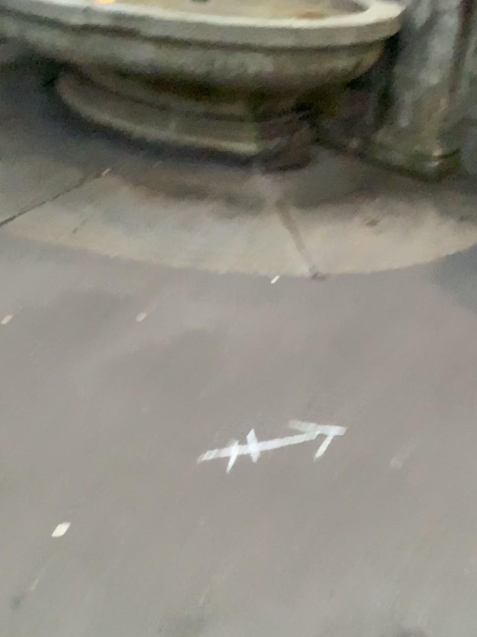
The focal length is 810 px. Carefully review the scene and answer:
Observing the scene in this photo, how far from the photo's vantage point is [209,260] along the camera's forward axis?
3268mm

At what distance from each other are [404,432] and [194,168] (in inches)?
87.2

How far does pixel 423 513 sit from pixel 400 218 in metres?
1.98

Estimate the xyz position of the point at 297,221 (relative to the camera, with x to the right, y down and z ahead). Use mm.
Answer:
(267, -438, 3659)

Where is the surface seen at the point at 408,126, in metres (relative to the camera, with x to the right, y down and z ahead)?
(0.87, -0.98, 4.12)

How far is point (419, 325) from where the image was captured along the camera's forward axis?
2.94 metres

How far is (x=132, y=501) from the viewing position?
6.62 ft

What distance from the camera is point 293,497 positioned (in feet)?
6.85

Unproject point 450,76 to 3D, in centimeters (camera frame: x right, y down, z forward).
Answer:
(105, -120, 399)

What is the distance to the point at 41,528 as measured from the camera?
191 cm

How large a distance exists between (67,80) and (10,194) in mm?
1169

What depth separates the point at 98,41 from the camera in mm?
3578

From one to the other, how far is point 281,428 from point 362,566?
1.73 feet

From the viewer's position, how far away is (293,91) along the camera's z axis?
3.76 m

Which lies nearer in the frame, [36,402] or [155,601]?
[155,601]

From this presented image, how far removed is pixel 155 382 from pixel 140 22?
69.3 inches

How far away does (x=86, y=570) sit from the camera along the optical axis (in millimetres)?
1815

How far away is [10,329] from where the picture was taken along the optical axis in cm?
271

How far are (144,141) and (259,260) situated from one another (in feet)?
4.88
